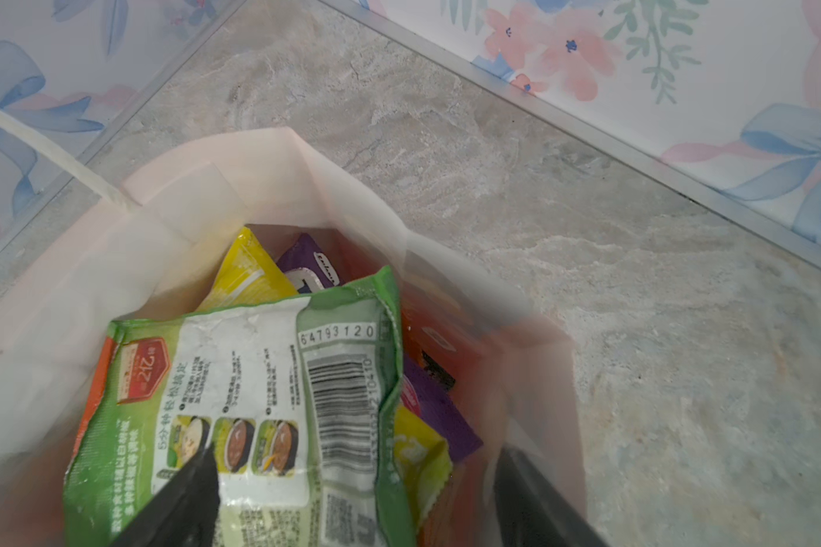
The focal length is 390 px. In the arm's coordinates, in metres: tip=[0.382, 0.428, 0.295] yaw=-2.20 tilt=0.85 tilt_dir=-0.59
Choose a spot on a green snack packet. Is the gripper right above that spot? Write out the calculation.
Green snack packet: pixel (272, 381)
Where the gripper would land: (358, 458)
Error right in the picture ≈ -0.031 m
Error up in the picture ≈ 0.023 m
Picture right, in the arm's axes = (cos(yaw), sin(yaw)) = (cos(-2.20), sin(-2.20)) = (-0.589, -0.808)
Picture up, in the arm's axes = (-sin(yaw), cos(yaw)) = (0.808, -0.589)
Move = error right × picture right + error up × picture up = -0.031 × (-0.589, -0.808) + 0.023 × (0.808, -0.589) = (0.037, 0.012) m
Target = tip + move = (0.382, 0.428) + (0.037, 0.012) = (0.419, 0.440) m
Length of the move = √(0.037² + 0.012²) = 0.039 m
Lined up (within 0.02 m)? 0.039 ≥ 0.02, so no
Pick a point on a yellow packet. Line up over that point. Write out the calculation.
Yellow packet: pixel (253, 281)
Where the gripper would land: (358, 458)
Error right in the picture ≈ -0.048 m
Error up in the picture ≈ 0.065 m
Picture right, in the arm's axes = (cos(yaw), sin(yaw)) = (cos(-2.20), sin(-2.20)) = (-0.589, -0.808)
Picture up, in the arm's axes = (-sin(yaw), cos(yaw)) = (0.808, -0.589)
Move = error right × picture right + error up × picture up = -0.048 × (-0.589, -0.808) + 0.065 × (0.808, -0.589) = (0.081, 0.000) m
Target = tip + move = (0.382, 0.428) + (0.081, 0.000) = (0.463, 0.428) m
Length of the move = √(0.081² + 0.000²) = 0.081 m
Lined up to begin with (within 0.02 m)? 0.081 ≥ 0.02, so no
